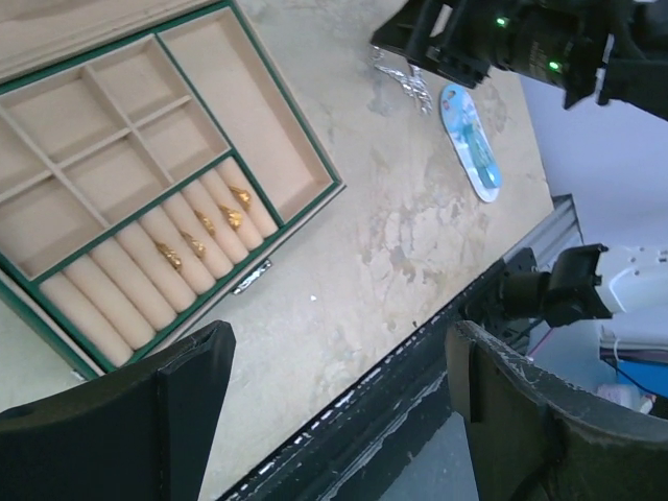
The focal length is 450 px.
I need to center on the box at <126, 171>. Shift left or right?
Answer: left
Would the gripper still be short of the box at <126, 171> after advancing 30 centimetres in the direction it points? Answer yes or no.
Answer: no
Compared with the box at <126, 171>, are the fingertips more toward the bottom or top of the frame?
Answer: bottom
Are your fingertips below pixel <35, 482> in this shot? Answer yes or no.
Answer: no
